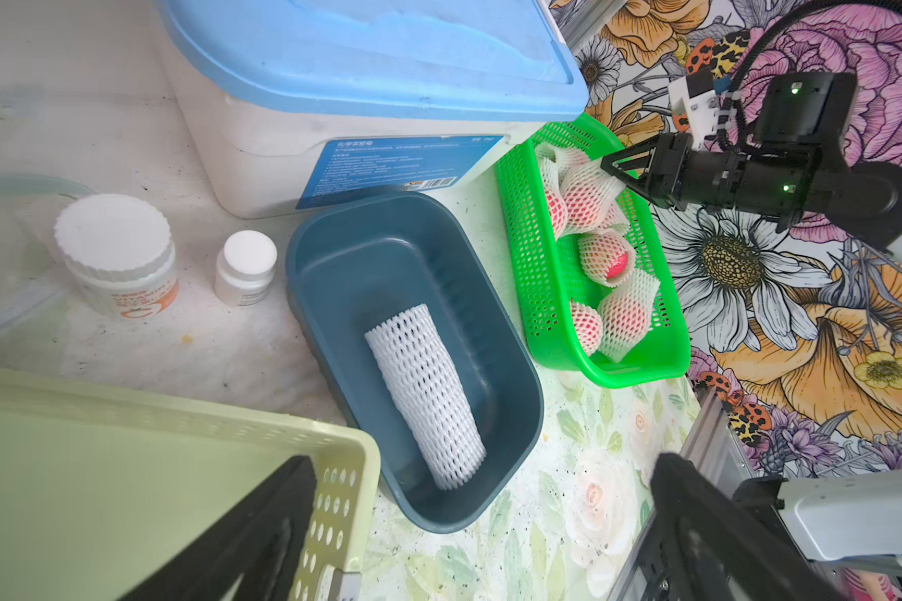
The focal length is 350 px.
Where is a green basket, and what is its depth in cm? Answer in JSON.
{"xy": [552, 280], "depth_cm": 37.3}
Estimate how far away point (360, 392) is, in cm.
29.4
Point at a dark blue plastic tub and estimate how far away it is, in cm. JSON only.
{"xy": [382, 254], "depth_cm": 35.4}
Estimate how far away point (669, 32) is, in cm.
63.1
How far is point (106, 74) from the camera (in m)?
0.267
